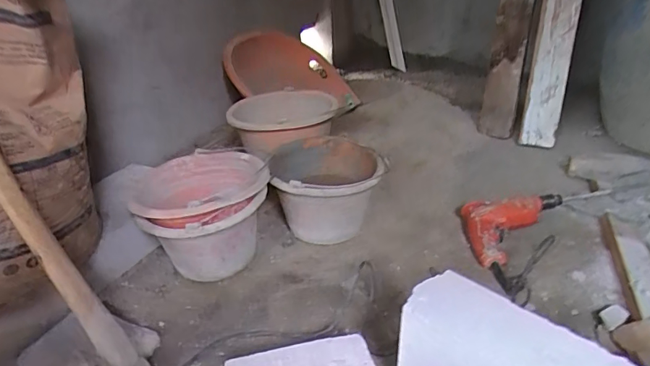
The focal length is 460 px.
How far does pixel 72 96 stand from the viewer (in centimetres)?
73.6

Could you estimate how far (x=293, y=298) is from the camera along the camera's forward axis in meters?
0.83

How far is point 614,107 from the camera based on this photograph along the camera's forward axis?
50.71 inches

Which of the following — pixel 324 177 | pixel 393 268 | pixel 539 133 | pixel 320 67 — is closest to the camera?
pixel 393 268

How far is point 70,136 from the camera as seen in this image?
676mm

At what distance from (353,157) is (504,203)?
34.5 cm

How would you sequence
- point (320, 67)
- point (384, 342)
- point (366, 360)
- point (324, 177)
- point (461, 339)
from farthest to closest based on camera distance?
point (320, 67) → point (324, 177) → point (384, 342) → point (366, 360) → point (461, 339)

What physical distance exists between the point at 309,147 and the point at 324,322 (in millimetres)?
420

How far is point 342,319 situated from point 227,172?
15.33 inches

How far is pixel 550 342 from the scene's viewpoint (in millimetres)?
488

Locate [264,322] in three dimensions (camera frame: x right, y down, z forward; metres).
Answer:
(-0.104, 0.238, 0.784)

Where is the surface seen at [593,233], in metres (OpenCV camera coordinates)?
(0.575, 0.108, 0.982)

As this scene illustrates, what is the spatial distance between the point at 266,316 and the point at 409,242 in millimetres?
353

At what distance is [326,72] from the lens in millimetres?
1878

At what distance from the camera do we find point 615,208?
99.7 cm

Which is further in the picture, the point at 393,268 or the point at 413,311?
the point at 393,268

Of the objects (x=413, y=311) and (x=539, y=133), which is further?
(x=539, y=133)

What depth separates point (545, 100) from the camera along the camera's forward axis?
50.58 inches

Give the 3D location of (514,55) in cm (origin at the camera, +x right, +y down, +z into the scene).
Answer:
(54.7, -36.7, 132.1)

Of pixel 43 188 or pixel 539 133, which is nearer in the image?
pixel 43 188

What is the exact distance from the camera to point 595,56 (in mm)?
1285

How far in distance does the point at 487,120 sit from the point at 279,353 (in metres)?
1.01

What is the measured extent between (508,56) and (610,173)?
1.412 ft
